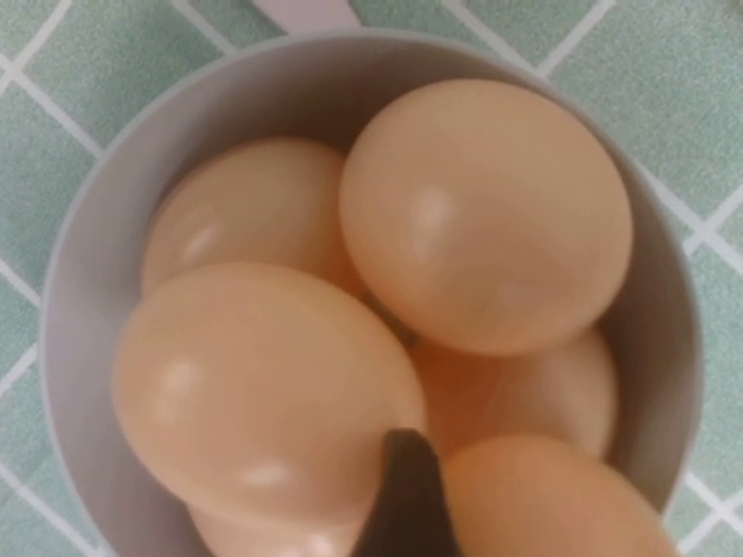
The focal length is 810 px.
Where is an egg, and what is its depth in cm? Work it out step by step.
Location: (487, 215)
Endpoints: (381, 111), (591, 322)
Size in the image = sqrt((591 - 381)^2 + (322 - 111)^2) = 298 px
Physical size: about 4.8 cm
Distance from the camera = focal length * physical size / size in the image = 810 * 4.8 / 298 = 13.0 cm
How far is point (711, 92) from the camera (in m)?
0.170
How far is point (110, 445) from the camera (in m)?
0.177
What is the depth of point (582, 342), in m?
0.149
